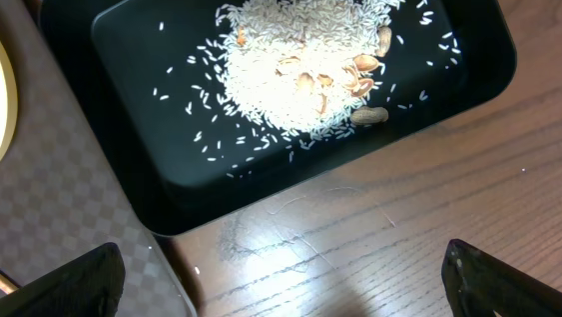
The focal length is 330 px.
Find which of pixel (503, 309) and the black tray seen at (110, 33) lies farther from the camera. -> black tray seen at (110, 33)
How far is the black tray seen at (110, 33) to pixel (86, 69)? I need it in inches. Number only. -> 1.4
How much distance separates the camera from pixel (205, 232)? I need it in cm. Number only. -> 27.3
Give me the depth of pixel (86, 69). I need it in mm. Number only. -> 235
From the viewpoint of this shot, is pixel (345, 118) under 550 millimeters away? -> yep
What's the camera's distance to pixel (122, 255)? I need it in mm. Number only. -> 278
